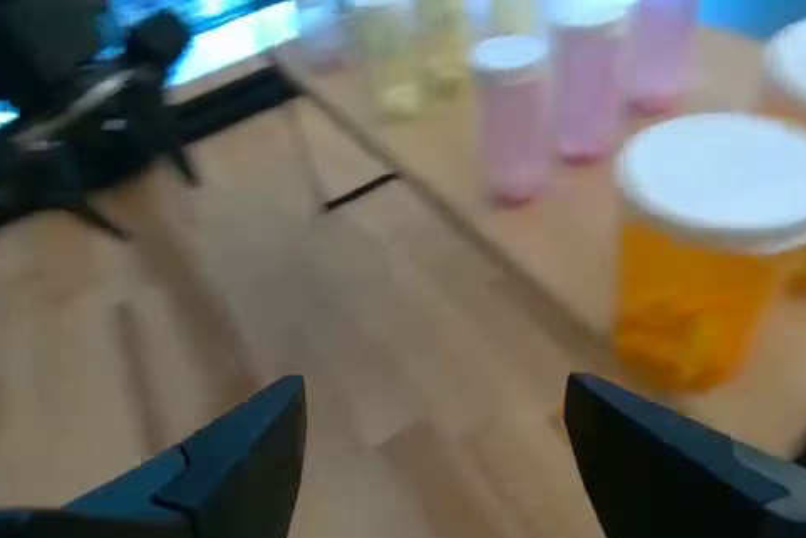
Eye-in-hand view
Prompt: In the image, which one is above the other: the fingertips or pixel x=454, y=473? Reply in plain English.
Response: In the image, the fingertips are above pixel x=454, y=473.

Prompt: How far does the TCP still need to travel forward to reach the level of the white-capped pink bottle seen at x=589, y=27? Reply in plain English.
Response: Around 0.124m forward.

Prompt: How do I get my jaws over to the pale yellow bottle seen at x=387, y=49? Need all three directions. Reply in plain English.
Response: 0.014m to the left, 0.080m up and 0.204m forward to get there.

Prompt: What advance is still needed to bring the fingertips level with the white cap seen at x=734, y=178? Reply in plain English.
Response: 0.026m or so.

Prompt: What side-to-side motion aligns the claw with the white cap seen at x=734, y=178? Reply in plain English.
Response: 0.065m to the right, more or less.

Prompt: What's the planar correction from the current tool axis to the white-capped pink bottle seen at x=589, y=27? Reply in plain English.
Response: Go 0.060m to the right and 0.081m up.

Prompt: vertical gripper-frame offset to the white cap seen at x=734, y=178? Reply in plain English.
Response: I'd say 0.040m up.

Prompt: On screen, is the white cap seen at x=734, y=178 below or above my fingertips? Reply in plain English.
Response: In the image, the white cap seen at x=734, y=178 is above the fingertips.

